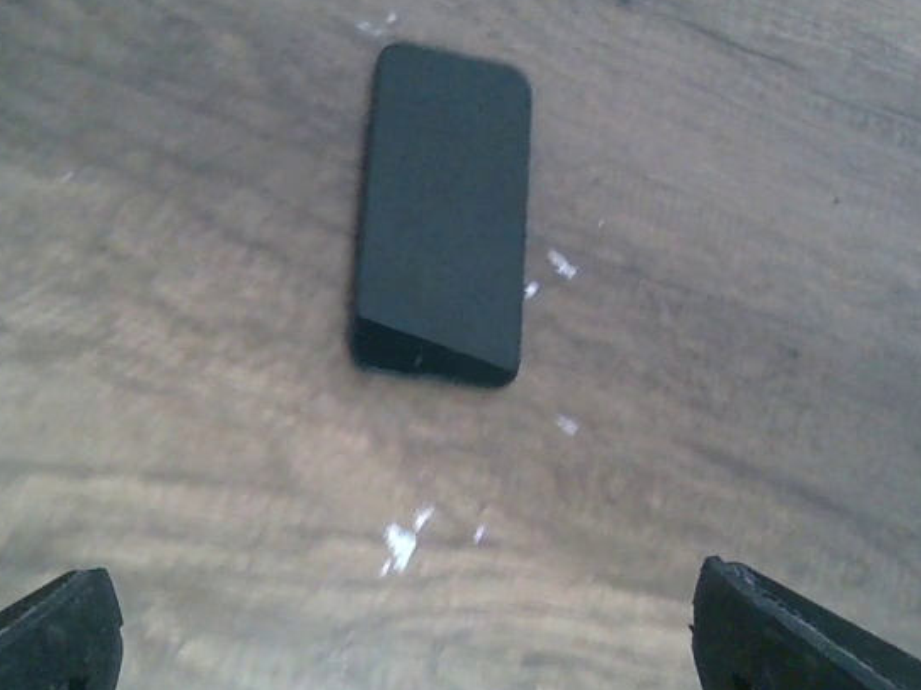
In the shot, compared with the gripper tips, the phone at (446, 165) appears higher.
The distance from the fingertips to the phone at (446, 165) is 22 cm.
